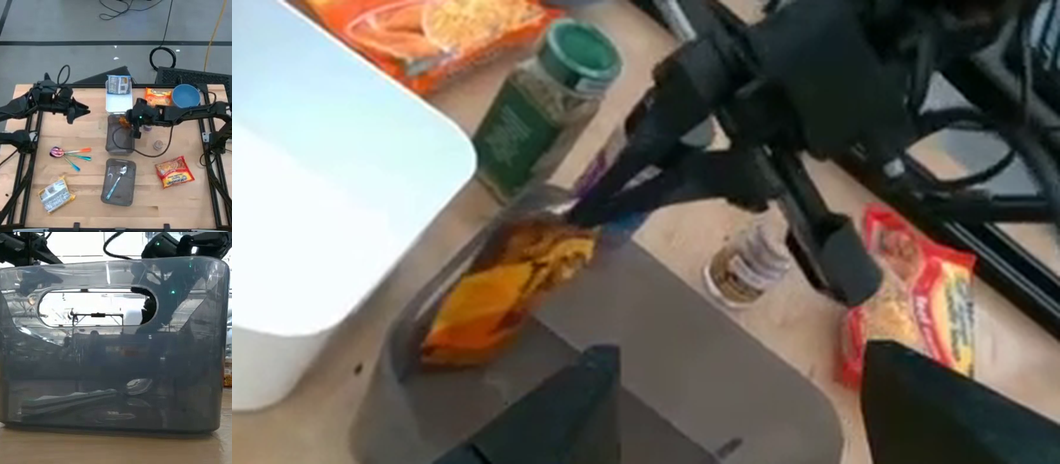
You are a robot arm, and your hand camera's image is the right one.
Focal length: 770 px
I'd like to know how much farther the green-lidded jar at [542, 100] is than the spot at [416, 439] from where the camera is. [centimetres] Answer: Roughly 12.5 cm
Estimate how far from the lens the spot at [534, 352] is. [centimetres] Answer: Roughly 39.1 cm
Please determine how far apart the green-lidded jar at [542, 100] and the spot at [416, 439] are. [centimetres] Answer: Roughly 19.1 cm
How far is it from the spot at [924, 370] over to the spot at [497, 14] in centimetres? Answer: Roughly 44.7 cm
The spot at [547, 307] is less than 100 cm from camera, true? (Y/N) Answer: Y
